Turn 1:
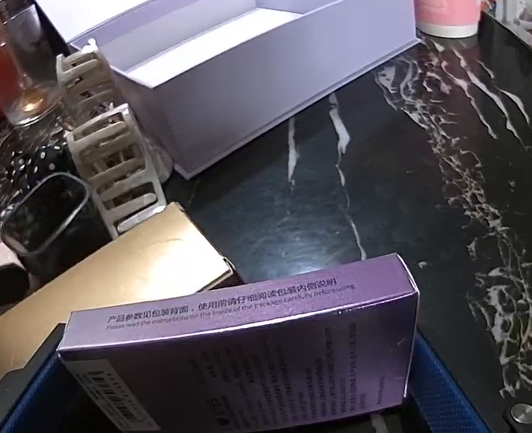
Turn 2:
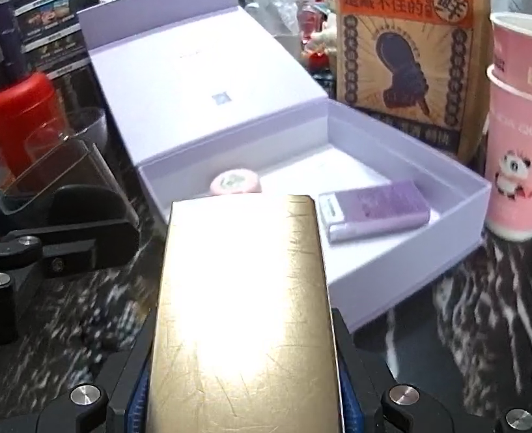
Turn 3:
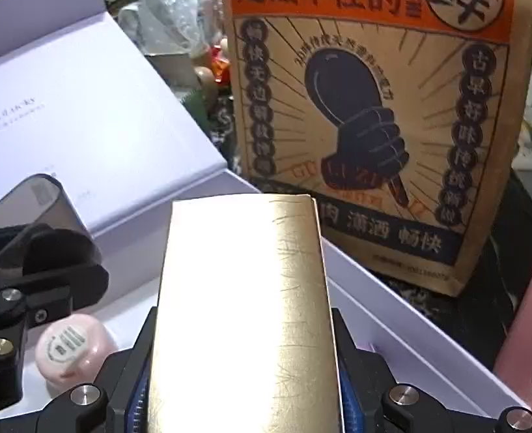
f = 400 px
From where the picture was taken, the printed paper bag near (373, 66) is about 7 inches away.
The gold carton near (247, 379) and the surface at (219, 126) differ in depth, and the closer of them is the gold carton near (247, 379).
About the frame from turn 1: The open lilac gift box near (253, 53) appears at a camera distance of 8 inches.
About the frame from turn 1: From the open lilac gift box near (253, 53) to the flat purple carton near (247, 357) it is 7 inches.
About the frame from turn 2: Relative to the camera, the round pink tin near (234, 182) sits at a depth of 15 inches.
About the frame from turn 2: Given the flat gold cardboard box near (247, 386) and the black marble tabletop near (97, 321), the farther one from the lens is the black marble tabletop.
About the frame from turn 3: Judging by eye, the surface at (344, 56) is 7 inches from the camera.
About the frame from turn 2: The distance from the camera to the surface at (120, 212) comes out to 6 inches.
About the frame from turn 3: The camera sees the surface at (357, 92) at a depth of 7 inches.
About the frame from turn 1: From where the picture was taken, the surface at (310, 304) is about 3 inches away.
